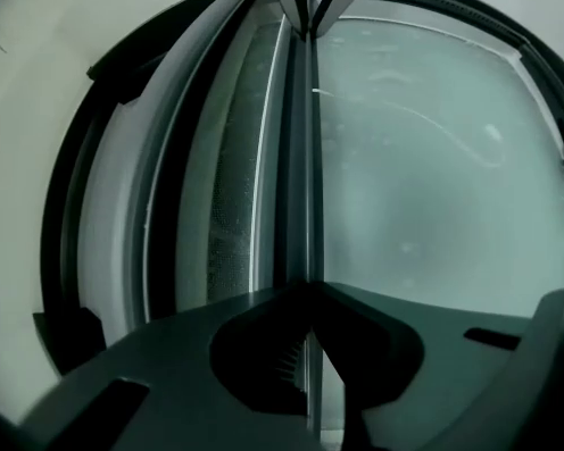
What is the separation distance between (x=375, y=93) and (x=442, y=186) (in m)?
0.148

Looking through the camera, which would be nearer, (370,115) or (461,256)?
(461,256)

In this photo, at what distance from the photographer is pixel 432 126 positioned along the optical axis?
0.142 metres

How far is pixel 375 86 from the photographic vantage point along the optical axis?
0.536 feet

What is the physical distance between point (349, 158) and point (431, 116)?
136 millimetres

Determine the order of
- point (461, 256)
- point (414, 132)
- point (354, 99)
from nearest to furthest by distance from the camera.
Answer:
point (461, 256)
point (414, 132)
point (354, 99)

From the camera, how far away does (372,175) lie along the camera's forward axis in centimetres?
16.0

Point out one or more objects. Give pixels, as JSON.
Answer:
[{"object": "bar", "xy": [306, 166]}]

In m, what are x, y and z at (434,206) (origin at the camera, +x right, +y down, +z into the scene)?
(0.160, -0.016, 0.138)

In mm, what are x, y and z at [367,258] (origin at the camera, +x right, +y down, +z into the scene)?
(84, 35, 157)

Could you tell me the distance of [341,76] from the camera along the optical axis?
180 millimetres

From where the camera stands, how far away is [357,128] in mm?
168

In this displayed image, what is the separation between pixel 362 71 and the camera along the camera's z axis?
171 millimetres

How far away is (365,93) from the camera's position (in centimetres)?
16.8

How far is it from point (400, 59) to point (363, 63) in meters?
0.071

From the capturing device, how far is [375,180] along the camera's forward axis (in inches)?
6.24

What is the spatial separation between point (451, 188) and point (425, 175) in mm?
37
